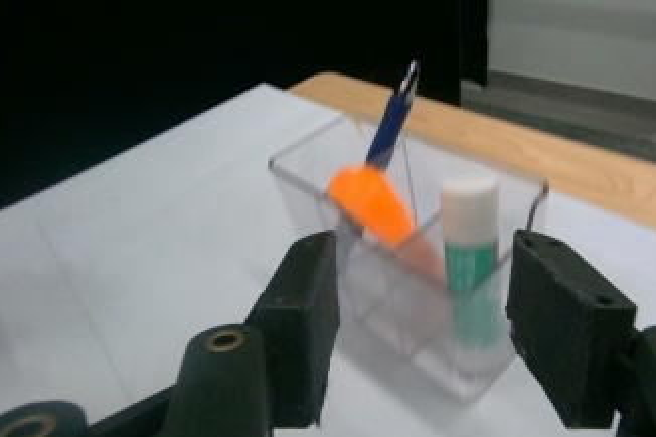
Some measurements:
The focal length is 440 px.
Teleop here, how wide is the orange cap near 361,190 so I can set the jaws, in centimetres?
2.2 cm.

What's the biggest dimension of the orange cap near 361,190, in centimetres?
4.4 cm.

